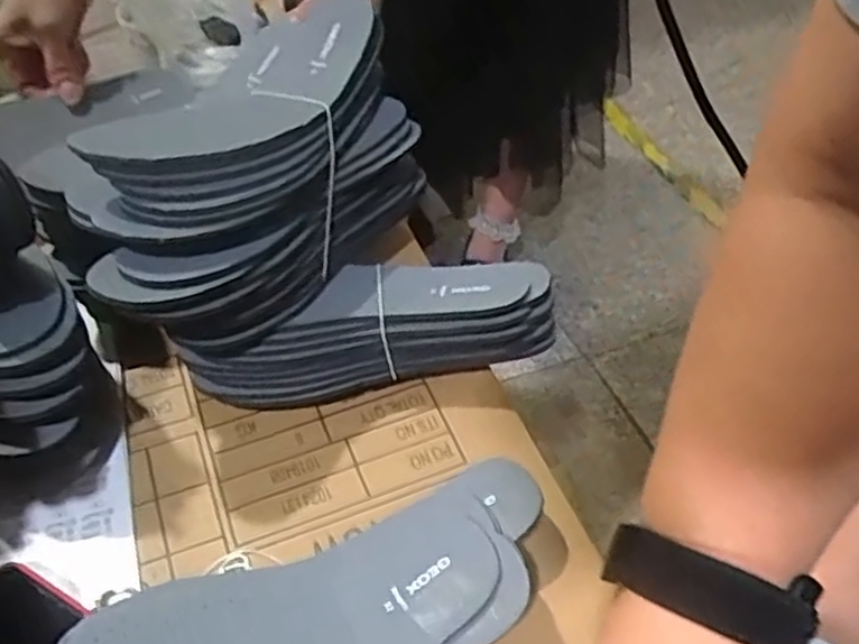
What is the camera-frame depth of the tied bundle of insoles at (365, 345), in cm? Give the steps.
Edge pixels: (183, 362), (552, 283)
Real span parallel to the image plane: about 23.3 cm
Span in pixels = sqrt((552 - 183)^2 + (362 - 283)^2) = 377 px
Focal length: about 800 px
Distance from the camera = focal length * real span / span in pixels = 800 * 23.3 / 377 = 49.4 cm
